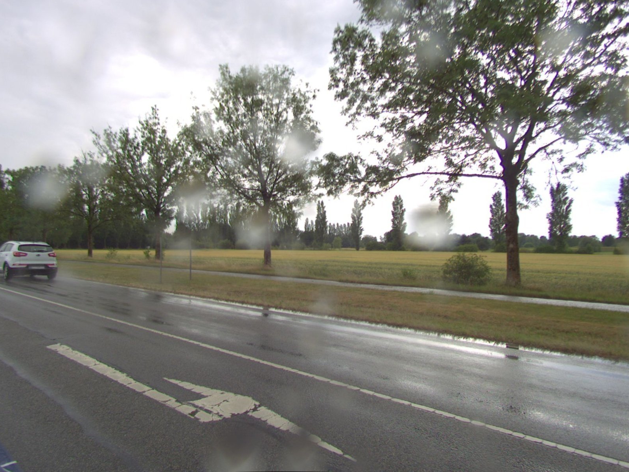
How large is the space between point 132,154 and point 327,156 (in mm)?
18379

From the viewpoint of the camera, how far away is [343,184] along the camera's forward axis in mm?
16913

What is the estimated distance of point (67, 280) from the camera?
15.4 m

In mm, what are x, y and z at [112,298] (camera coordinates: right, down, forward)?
(-5701, 1721, 10704)

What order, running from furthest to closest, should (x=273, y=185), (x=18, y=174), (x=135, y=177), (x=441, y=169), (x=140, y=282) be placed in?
(x=18, y=174)
(x=135, y=177)
(x=273, y=185)
(x=441, y=169)
(x=140, y=282)

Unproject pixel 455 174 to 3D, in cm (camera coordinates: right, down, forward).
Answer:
(650, -279, 1863)

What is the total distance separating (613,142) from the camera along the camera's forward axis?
1768cm

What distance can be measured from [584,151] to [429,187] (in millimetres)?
6304

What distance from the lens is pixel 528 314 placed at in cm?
934

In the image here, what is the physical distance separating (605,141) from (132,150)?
29144 millimetres

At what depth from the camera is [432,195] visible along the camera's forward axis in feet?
65.9

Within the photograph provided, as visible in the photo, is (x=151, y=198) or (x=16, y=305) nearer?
(x=16, y=305)

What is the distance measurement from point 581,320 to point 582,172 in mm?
12217

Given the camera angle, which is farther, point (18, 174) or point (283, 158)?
point (18, 174)

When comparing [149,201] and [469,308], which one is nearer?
[469,308]

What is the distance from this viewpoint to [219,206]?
78.7 ft

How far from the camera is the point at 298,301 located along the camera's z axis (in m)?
11.7

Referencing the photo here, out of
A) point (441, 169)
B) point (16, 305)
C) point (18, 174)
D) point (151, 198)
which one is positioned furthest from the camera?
point (18, 174)

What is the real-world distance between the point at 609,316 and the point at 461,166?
1043 cm

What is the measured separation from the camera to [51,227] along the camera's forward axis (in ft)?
168

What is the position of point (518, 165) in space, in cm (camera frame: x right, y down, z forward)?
(765, -258, 1533)

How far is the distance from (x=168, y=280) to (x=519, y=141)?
15254 millimetres

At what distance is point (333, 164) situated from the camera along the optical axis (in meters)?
17.1
